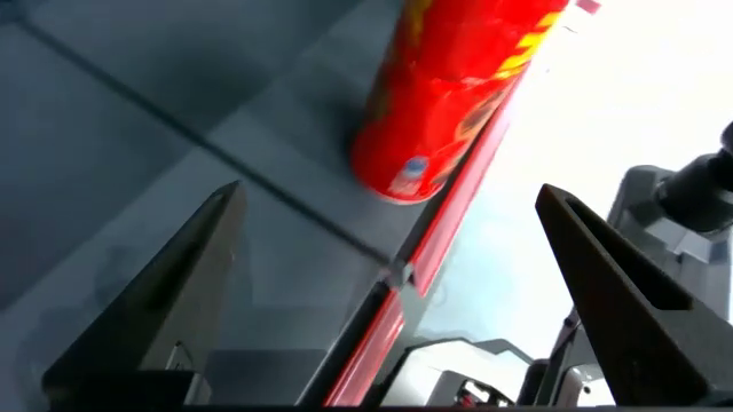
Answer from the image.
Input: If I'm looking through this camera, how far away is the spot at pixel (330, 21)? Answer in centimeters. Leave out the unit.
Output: 30.9
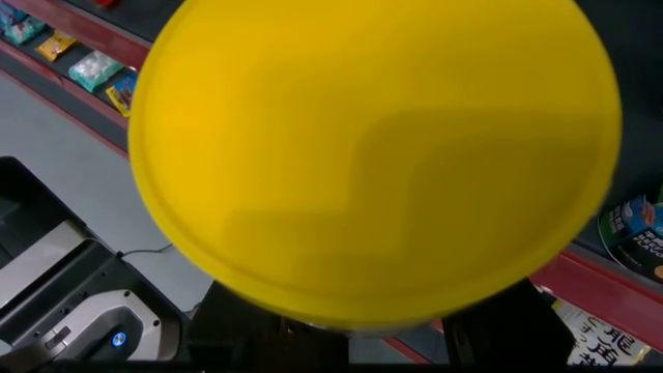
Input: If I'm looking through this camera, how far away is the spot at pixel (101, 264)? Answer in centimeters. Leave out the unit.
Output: 44.4
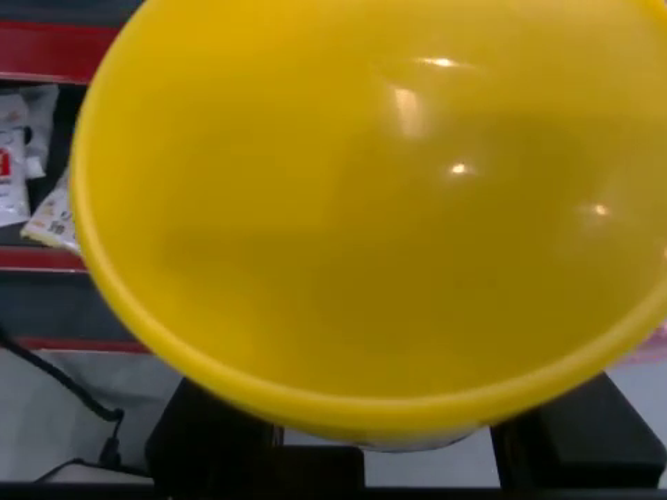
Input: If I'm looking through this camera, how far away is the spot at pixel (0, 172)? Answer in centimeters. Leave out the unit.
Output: 72.2
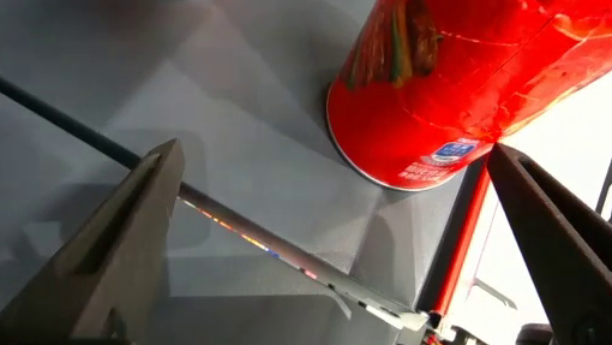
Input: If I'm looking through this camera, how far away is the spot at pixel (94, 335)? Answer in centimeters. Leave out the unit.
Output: 7.3
